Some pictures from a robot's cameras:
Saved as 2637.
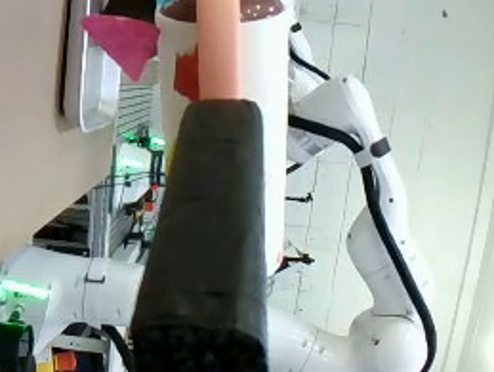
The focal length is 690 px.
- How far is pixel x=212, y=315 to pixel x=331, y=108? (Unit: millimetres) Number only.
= 1092
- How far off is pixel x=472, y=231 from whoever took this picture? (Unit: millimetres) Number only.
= 4181
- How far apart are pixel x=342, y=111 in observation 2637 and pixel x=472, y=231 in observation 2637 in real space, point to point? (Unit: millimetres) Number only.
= 3305
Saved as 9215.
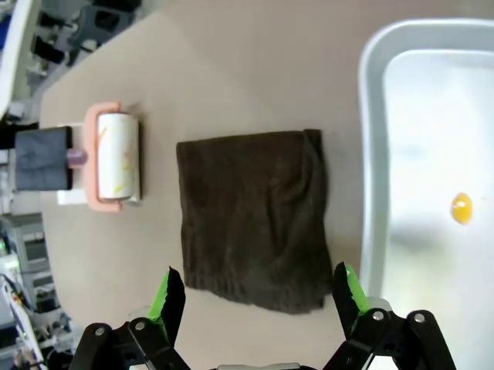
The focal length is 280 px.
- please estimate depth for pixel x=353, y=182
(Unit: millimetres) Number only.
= 218
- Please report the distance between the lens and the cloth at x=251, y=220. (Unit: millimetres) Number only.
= 257
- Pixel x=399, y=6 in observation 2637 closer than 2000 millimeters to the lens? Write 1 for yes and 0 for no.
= 0
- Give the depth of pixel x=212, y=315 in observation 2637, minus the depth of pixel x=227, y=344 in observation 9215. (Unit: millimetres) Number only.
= -213
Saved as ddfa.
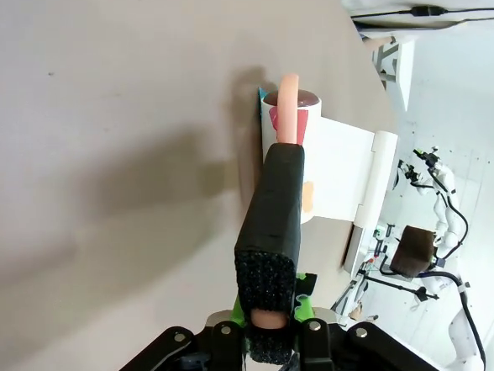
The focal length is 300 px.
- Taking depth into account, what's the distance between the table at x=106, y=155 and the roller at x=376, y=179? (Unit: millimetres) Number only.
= 266
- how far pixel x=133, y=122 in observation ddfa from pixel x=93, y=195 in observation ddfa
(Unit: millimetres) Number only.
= 39
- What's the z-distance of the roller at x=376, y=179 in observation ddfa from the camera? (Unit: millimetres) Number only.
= 303
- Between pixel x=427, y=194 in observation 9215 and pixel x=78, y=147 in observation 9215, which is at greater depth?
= pixel x=78, y=147 in observation 9215
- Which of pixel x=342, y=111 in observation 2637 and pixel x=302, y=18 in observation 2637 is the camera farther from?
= pixel x=302, y=18 in observation 2637
